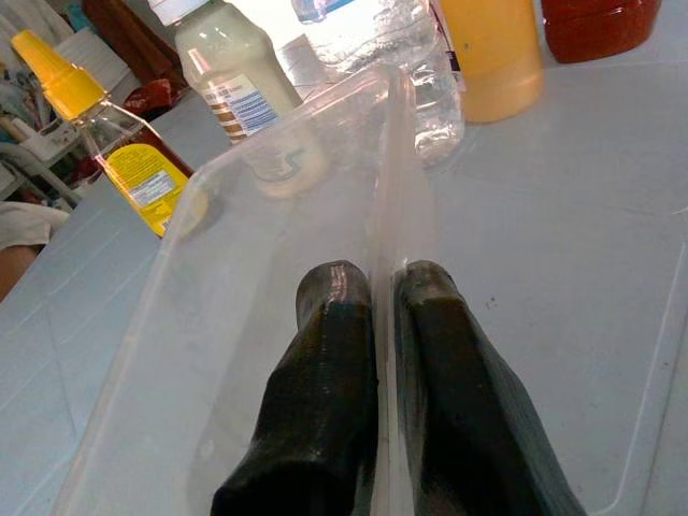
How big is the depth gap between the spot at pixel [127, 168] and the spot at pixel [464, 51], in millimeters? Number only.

62

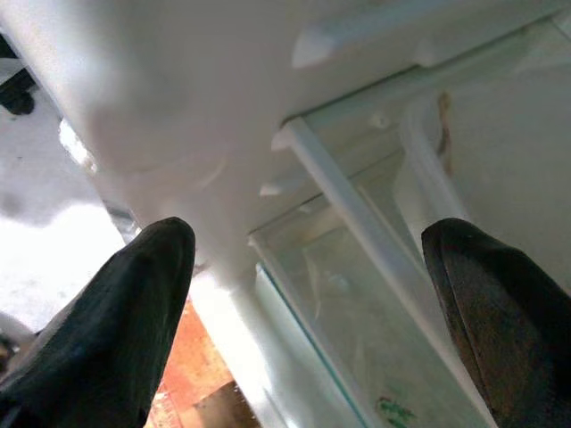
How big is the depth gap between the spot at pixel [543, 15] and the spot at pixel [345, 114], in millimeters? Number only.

44

